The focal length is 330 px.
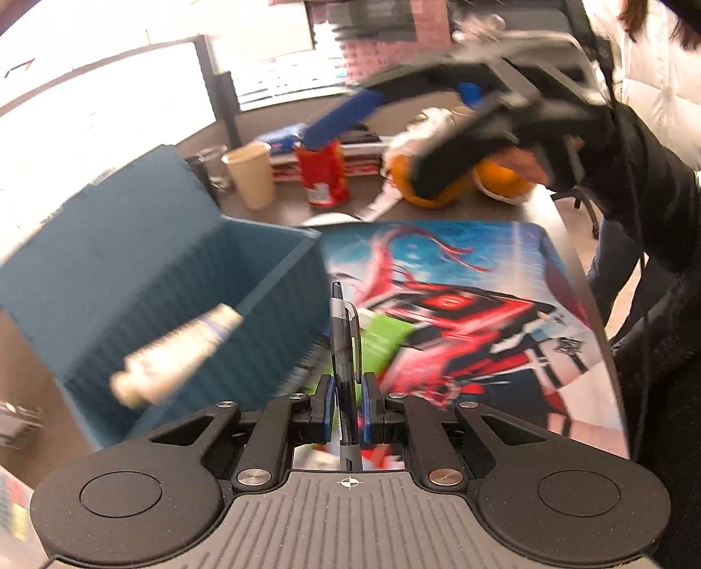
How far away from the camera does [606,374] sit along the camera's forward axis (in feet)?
0.698

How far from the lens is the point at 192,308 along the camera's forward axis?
0.274 m

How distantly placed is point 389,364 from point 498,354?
92 millimetres

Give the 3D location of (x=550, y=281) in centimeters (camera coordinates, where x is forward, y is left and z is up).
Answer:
(29.9, -21.0, 2.2)

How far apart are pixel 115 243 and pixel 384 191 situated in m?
0.375

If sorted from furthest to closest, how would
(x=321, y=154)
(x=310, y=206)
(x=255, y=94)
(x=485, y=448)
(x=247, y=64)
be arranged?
(x=255, y=94) → (x=247, y=64) → (x=310, y=206) → (x=321, y=154) → (x=485, y=448)

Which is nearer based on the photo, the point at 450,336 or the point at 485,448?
the point at 485,448

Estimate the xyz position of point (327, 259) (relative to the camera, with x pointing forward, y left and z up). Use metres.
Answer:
(0.372, 0.027, 0.050)

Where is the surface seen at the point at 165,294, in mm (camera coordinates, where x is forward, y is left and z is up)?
(245, 156, 7)

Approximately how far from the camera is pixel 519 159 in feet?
0.570

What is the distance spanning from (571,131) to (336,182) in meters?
0.375

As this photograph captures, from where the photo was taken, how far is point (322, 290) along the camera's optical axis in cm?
26.5

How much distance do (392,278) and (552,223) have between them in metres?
0.247

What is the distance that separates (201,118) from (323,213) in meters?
0.394

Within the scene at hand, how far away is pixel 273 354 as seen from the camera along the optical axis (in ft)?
0.753

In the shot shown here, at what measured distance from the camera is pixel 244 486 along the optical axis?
0.057m

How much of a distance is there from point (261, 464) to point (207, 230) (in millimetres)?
256

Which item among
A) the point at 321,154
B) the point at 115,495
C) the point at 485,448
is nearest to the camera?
the point at 115,495

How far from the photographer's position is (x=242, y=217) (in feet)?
1.613

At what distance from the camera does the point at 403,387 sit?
0.802ft

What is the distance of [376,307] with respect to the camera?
308mm

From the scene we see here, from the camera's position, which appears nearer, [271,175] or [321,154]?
[321,154]

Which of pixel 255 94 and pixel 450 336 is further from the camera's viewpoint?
pixel 255 94
